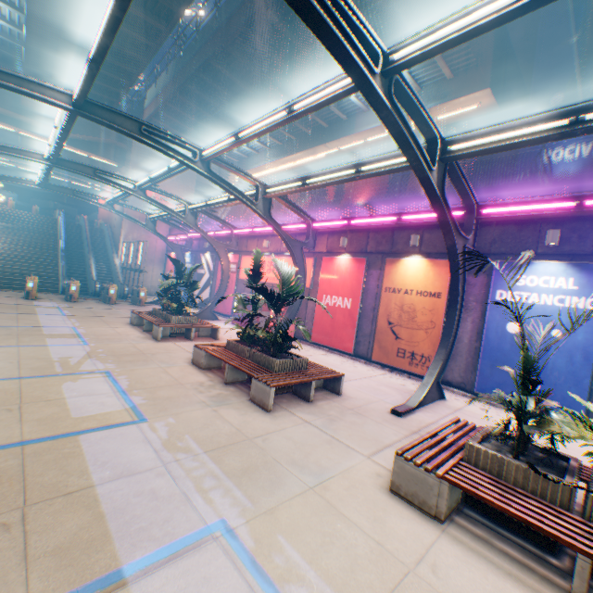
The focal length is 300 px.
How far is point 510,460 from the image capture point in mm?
3980

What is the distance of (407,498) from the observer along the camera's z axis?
420cm

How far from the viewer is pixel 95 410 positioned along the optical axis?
556 cm

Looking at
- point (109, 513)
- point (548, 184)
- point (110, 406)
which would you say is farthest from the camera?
point (548, 184)

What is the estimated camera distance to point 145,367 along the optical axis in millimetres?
8328

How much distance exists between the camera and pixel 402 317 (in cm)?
1170

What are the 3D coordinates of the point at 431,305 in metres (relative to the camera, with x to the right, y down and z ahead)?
(4.98, 0.32, 10.95)

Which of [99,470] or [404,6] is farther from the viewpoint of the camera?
[404,6]

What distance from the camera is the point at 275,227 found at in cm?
1291

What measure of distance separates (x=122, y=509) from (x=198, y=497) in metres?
0.84

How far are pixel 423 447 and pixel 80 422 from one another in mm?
5677

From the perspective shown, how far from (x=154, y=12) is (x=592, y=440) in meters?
22.5

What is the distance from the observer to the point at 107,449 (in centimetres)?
442

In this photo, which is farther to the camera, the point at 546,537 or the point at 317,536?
the point at 546,537

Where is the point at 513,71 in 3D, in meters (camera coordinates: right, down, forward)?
(9.07, -9.38, 12.38)

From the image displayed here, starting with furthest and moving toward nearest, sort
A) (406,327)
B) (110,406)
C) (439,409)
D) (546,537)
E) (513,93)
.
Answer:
(513,93), (406,327), (439,409), (110,406), (546,537)

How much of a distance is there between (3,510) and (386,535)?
4.27 meters

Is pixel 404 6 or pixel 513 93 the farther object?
pixel 513 93

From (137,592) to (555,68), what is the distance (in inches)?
709

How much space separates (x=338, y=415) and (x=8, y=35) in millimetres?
28156

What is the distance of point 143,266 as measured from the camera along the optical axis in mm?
29594

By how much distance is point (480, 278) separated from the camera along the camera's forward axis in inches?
393

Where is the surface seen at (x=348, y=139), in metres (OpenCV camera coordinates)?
(3.74, -11.21, 21.16)
